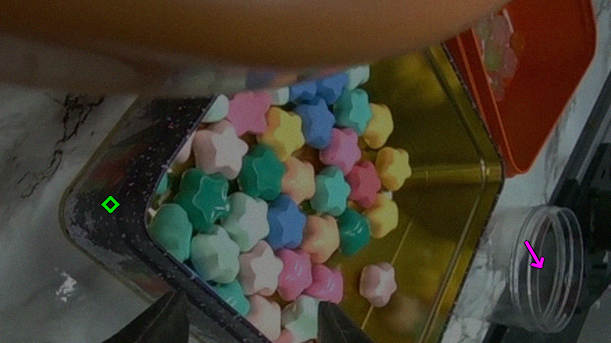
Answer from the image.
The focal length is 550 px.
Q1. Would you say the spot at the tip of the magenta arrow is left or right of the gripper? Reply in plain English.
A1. Right, that's it.

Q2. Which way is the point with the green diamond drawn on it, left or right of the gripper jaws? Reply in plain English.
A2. Left, I think.

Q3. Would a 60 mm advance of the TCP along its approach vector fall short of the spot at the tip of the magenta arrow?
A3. yes

